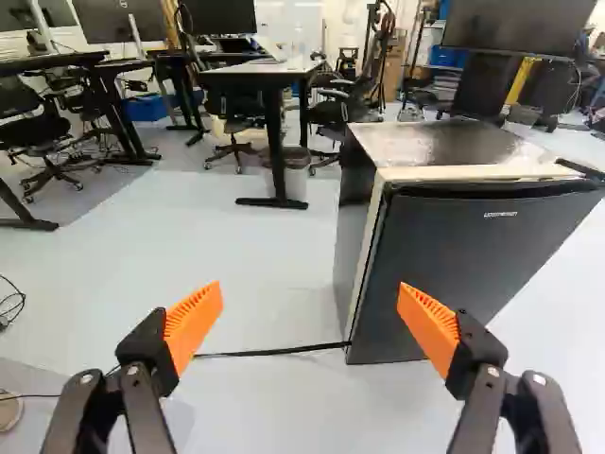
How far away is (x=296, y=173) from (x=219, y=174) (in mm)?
1012

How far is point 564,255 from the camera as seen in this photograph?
138.1 cm

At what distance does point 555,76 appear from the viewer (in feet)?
9.598

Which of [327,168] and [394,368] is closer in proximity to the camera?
[394,368]

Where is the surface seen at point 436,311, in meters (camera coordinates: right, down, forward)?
(0.078, 0.047, 0.142)

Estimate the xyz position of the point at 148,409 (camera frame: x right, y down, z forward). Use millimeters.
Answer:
(-64, 67, 86)

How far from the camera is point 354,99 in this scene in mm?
1559

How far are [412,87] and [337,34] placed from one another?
67.51 inches

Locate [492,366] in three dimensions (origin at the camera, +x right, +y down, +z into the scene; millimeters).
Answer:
(87, 63, 108)

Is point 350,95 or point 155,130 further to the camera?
point 155,130

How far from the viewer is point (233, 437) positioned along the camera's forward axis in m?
0.741

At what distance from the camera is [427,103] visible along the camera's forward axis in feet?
12.933

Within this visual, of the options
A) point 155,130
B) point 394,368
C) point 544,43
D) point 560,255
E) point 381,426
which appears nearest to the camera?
point 381,426

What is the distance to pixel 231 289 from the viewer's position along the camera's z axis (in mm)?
1188

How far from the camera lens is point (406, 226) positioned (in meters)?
0.449

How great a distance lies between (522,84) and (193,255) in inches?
203.80

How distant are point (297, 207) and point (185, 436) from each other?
53.69 inches

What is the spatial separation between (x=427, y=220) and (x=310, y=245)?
102.8 cm

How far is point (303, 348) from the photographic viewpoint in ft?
3.127

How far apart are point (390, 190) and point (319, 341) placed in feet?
2.607

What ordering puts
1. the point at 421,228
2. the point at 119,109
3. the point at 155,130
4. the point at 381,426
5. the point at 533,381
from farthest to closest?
the point at 155,130, the point at 119,109, the point at 381,426, the point at 421,228, the point at 533,381

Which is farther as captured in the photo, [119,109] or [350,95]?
[119,109]

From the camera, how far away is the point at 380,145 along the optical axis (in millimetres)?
556
